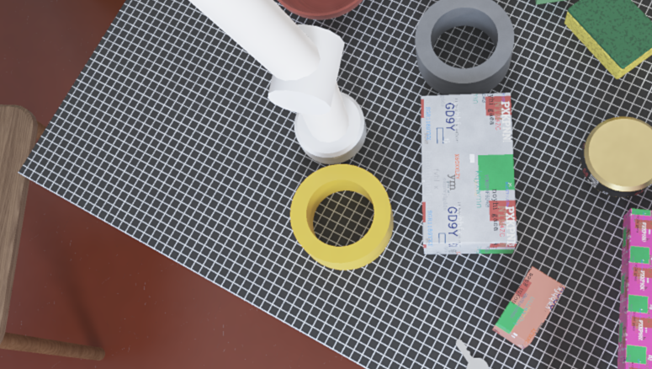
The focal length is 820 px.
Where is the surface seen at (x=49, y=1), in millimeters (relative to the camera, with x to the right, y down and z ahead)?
(-692, -458, 2034)

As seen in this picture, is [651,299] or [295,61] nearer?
[295,61]

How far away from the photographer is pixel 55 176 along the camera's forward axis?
101.6 cm

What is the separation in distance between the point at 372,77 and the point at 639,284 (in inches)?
15.04

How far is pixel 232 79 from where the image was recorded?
1.015 m

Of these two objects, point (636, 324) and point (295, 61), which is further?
point (636, 324)

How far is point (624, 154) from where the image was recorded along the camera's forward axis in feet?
2.907

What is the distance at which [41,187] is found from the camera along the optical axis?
190.6 centimetres

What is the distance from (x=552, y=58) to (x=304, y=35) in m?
0.358

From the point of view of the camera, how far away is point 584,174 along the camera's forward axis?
3.010ft

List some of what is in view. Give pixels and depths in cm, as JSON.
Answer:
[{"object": "can", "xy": [622, 157], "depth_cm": 88.6}, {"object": "box", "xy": [528, 308], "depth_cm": 81.6}, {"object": "sponge", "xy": [613, 29], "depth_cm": 92.3}]

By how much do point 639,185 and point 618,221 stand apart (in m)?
0.050

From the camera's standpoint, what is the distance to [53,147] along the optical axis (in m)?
1.027

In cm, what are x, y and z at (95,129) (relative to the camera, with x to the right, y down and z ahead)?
(-29.0, -6.9, 102.4)

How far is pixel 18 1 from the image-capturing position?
6.717ft

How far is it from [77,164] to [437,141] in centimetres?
45.0

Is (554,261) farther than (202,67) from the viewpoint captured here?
No

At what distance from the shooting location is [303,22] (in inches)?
40.20
